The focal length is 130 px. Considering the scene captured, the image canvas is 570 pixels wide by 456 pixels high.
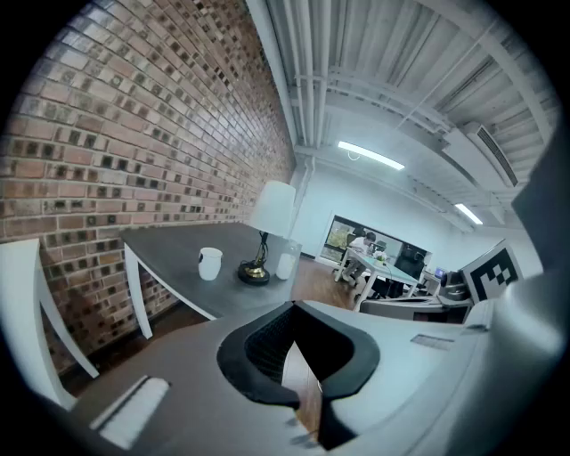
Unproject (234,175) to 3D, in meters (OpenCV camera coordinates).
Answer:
(-0.492, -0.501, 1.152)

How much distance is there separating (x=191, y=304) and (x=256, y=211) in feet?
1.127

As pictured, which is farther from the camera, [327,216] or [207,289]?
[327,216]

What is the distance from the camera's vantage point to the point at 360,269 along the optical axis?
100.21 inches

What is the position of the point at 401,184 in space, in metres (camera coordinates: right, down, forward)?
(2.651, -1.033, 2.517)

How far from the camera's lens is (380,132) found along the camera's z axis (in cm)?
170.5

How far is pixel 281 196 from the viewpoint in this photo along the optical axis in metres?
0.426

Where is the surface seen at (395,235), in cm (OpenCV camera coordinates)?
(295.9, 18.4, 311.0)

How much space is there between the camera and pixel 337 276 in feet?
8.554

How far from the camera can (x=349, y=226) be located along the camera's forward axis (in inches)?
130.51

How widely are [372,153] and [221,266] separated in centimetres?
246.0

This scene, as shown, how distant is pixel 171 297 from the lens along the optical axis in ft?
2.522

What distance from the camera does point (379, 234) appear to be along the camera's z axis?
126.04 inches

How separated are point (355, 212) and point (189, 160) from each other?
3.462 meters

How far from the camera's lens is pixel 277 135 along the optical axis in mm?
1672

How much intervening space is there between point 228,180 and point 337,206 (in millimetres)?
2805

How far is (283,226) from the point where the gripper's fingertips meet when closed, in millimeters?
341

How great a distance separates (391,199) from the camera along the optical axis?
3.051 m

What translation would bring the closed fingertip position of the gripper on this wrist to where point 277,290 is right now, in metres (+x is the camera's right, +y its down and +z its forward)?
(-0.047, 0.179, 0.368)

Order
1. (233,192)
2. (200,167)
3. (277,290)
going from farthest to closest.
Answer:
(233,192) > (200,167) > (277,290)

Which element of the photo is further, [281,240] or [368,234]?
[368,234]

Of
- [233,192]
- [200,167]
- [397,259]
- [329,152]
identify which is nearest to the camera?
[200,167]

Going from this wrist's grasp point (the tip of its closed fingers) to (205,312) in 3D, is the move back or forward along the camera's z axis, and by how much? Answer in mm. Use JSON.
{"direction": "forward", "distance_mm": 185}

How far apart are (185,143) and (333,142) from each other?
294.9cm

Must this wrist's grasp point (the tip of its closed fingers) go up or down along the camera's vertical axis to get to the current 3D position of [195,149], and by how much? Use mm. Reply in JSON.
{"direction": "up", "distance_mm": 542}

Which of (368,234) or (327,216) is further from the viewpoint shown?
(327,216)

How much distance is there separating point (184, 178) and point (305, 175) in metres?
2.912
